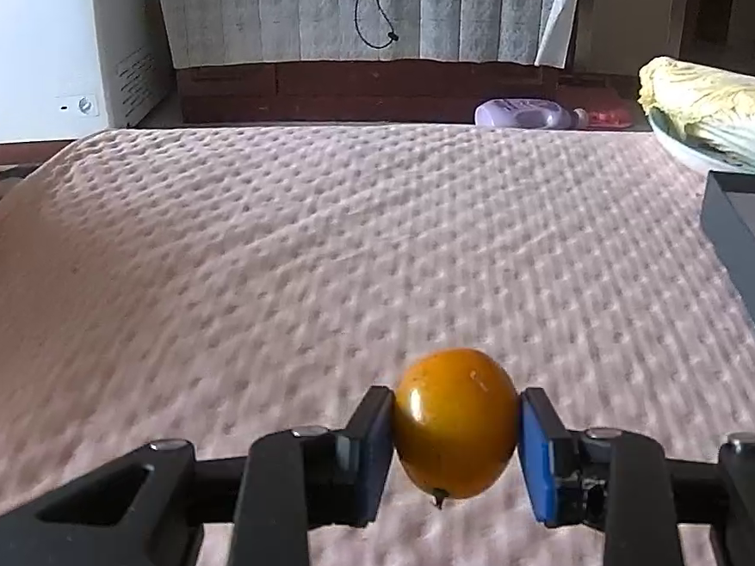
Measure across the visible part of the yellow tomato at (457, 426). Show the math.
Real size ≈ 3.4 cm
Edge pixels: (438, 351), (475, 495)
Size in pixels = sqrt((475 - 438)^2 + (495 - 351)^2) = 149 px
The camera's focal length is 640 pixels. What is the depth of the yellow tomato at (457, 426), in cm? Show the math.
Depth = focal length * real size / size in pixels = 640 * 3.4 / 149 = 14.6 cm
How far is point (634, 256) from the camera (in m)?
0.415
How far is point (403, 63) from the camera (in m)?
1.783
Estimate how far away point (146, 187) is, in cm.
47.4
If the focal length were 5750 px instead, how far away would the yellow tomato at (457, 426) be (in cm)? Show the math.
Depth = focal length * real size / size in pixels = 5750 * 3.4 / 149 = 131.2 cm
